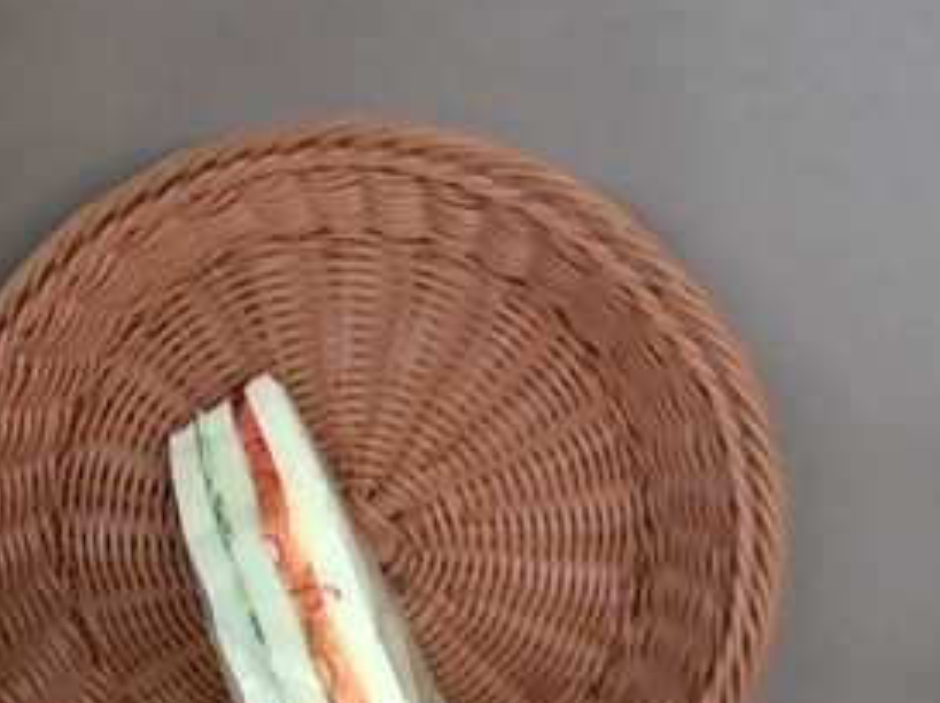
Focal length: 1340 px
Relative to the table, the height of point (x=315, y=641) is 10.1 cm.
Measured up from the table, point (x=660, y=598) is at 2.0 cm.
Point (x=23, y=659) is 3.7 cm above the table.
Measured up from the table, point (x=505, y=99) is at 0.0 cm.
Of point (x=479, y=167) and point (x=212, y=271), point (x=479, y=167) is higher.
